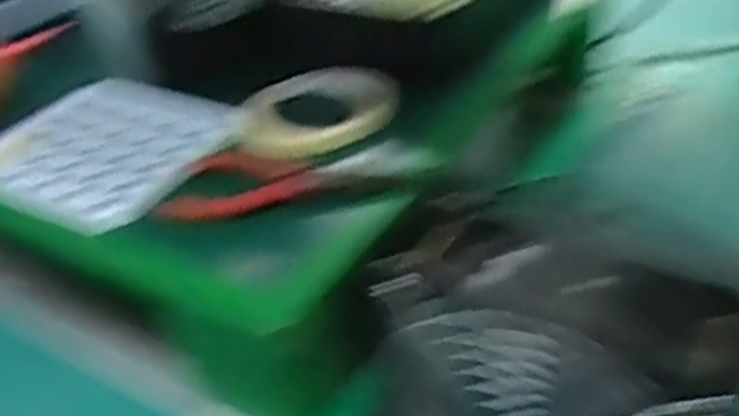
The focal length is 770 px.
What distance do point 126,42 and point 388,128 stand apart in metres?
0.275

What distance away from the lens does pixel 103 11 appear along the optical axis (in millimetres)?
628

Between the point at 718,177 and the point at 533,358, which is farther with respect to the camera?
the point at 718,177

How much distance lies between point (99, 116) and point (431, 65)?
238 mm

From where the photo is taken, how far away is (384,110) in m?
0.511

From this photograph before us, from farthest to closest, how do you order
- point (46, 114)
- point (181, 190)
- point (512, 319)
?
1. point (46, 114)
2. point (181, 190)
3. point (512, 319)

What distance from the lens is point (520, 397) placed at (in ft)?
1.035

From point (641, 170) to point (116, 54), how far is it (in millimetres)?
454

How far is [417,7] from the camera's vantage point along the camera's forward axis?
581mm

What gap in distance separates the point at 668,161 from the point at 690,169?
2.0cm

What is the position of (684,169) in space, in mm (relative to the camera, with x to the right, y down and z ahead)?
(265, -32, 645)

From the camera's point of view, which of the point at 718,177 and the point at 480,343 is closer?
the point at 480,343

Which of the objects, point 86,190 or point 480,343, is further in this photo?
point 86,190

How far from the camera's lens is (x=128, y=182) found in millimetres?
503

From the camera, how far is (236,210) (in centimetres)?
44.9

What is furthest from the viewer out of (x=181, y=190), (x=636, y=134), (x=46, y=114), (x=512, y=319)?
(x=636, y=134)

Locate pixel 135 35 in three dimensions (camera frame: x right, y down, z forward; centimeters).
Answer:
(-19.9, -14.7, 65.3)

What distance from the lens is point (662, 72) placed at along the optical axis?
0.706m

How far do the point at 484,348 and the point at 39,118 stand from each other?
1.323ft

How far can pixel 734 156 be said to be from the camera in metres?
0.644

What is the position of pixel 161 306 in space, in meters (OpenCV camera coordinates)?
(-0.119, 0.056, 0.438)

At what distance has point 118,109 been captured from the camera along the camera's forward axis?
0.556 metres
